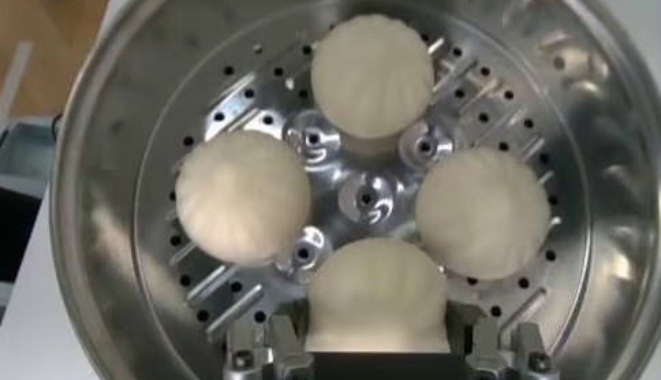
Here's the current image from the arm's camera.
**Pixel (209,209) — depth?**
24 cm

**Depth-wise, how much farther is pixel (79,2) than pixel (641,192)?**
117 cm

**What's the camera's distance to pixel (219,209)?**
24 cm

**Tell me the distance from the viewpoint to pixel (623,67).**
22 cm

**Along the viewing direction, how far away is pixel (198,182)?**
24 cm

